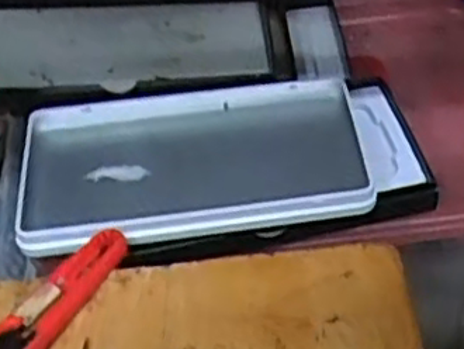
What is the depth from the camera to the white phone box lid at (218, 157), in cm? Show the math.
Opposite edges: (19, 187), (361, 144)
Real span across the line of sight ~ 18.5 cm
Span in pixels = sqrt((361 - 19)**2 + (187 - 144)**2) = 345 px
Focal length ~ 840 px
Distance = focal length * real span / span in pixels = 840 * 18.5 / 345 = 45.0 cm
